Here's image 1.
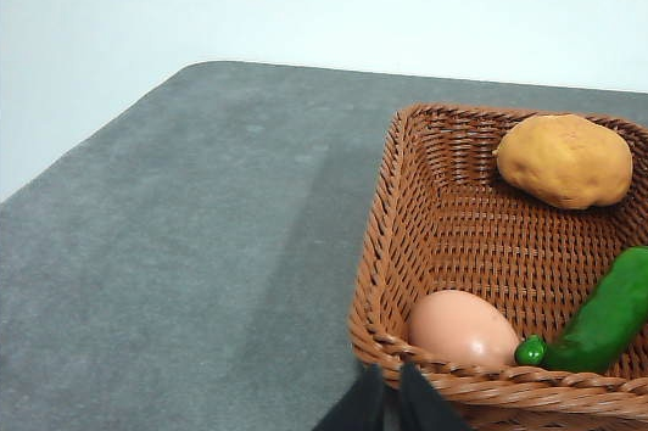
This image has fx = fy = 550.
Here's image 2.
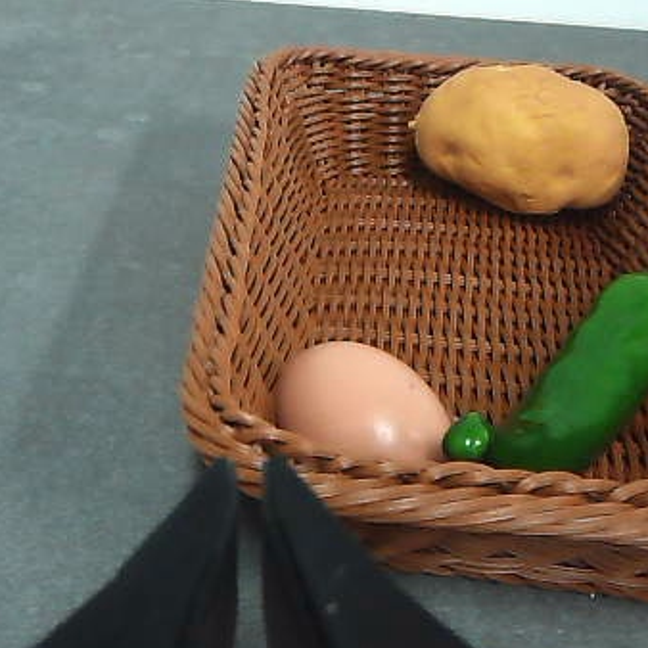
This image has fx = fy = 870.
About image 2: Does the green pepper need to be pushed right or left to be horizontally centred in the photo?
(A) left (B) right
(A)
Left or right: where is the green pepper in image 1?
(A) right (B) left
(A)
